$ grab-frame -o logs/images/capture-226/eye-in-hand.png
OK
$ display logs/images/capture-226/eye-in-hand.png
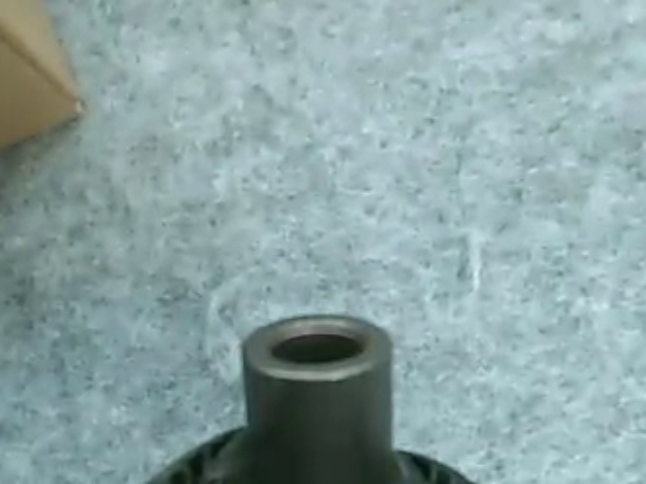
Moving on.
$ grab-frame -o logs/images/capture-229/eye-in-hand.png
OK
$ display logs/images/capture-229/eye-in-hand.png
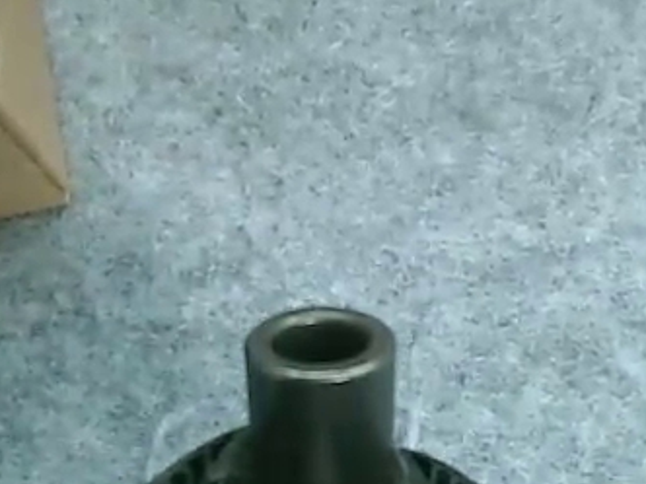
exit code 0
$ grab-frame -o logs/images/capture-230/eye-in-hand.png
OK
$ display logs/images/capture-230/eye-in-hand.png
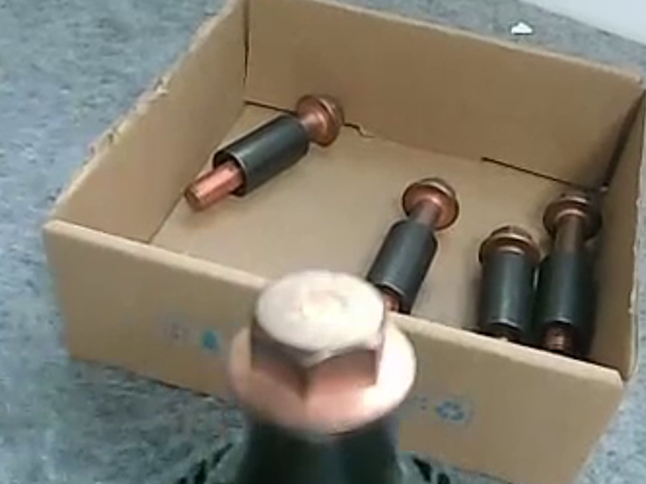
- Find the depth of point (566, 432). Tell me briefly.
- 219 mm or so.
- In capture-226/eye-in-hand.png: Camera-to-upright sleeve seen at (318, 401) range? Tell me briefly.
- Roughly 102 mm.
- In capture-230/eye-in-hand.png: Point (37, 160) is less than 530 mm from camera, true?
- yes
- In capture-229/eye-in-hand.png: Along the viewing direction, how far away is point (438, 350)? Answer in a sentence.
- I'd say 194 mm.
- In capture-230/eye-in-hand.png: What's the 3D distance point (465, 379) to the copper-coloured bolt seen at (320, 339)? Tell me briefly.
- roughly 139 mm
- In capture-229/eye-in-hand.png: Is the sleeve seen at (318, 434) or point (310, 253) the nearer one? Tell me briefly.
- the sleeve seen at (318, 434)
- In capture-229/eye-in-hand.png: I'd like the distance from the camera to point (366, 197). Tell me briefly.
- 204 mm from the camera.
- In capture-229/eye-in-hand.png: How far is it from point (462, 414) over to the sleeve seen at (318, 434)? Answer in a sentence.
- I'd say 91 mm.
